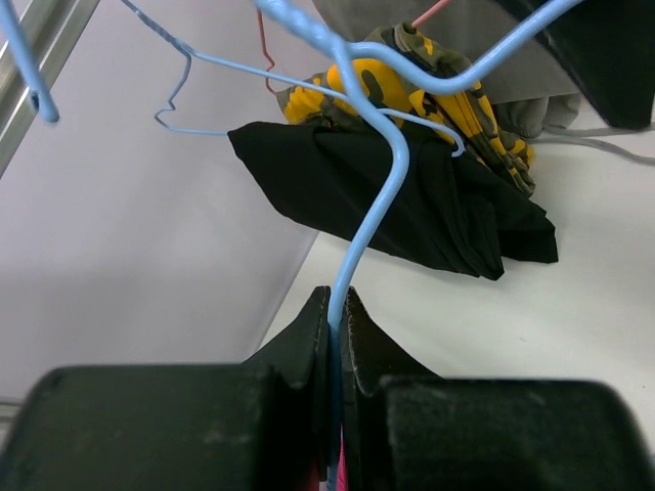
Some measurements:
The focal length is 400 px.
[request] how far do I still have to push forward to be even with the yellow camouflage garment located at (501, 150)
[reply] Along the gripper's pointing direction, the yellow camouflage garment located at (501, 150) lies ahead of the fingertips by 238 mm.
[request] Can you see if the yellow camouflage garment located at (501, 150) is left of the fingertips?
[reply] No
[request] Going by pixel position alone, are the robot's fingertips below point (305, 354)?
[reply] No.
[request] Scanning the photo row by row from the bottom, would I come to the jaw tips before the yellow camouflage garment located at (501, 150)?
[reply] Yes.
